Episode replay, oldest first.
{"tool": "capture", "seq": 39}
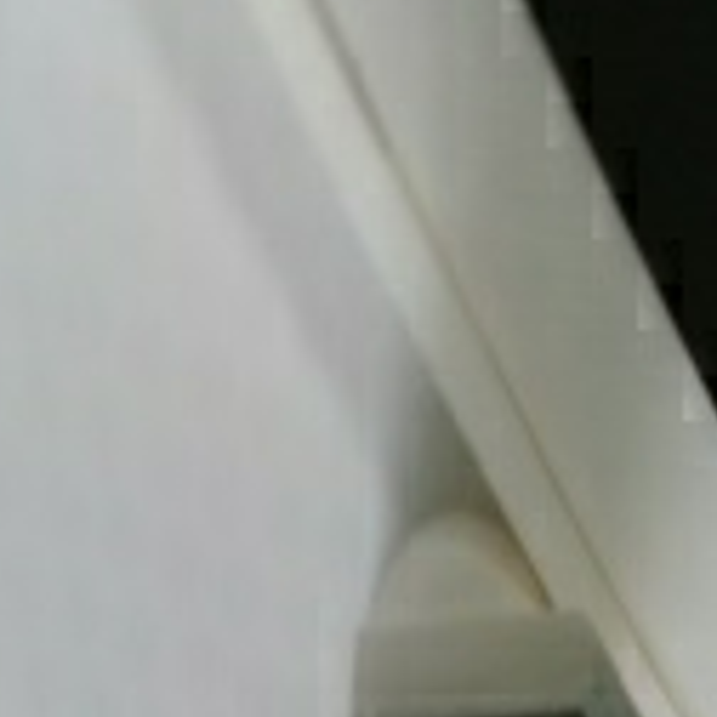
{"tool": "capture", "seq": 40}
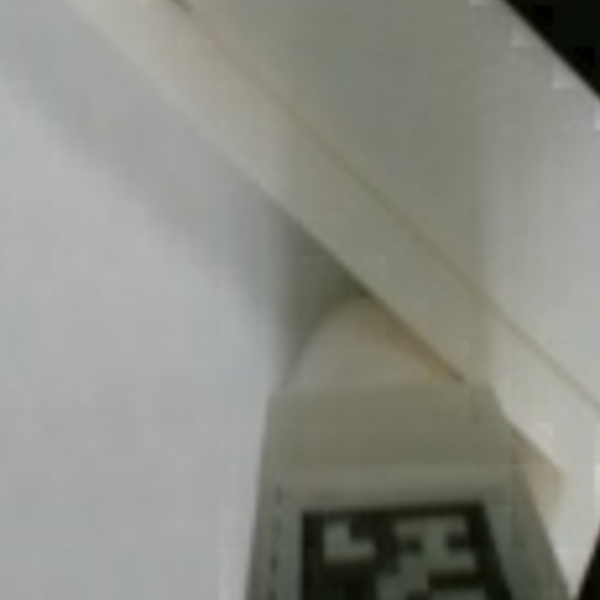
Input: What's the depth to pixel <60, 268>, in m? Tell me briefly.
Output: The depth of pixel <60, 268> is 0.138 m.
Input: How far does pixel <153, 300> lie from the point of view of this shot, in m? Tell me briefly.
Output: The depth of pixel <153, 300> is 0.138 m.
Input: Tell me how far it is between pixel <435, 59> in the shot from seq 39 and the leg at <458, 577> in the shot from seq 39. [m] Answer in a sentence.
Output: Pixel <435, 59> in the shot from seq 39 and the leg at <458, 577> in the shot from seq 39 sit about 0.052 m from each other.
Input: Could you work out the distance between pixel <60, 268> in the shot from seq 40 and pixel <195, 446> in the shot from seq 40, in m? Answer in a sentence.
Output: The distance from pixel <60, 268> in the shot from seq 40 to pixel <195, 446> in the shot from seq 40 is 0.027 m.
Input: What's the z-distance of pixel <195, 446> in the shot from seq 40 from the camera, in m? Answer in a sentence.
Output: The picture puts pixel <195, 446> in the shot from seq 40 at a depth of 0.141 m.
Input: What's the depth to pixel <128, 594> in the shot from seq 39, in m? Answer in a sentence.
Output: From the lens, pixel <128, 594> in the shot from seq 39 is about 0.154 m away.
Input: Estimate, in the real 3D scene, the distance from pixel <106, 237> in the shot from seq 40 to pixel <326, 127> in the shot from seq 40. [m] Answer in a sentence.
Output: distance from pixel <106, 237> in the shot from seq 40 to pixel <326, 127> in the shot from seq 40 is roughly 0.044 m
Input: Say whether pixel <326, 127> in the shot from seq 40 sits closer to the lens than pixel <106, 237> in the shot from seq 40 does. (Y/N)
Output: Y
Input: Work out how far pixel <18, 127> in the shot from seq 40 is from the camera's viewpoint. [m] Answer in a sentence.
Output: Seen from the camera, pixel <18, 127> in the shot from seq 40 lies at a depth of 0.135 m.
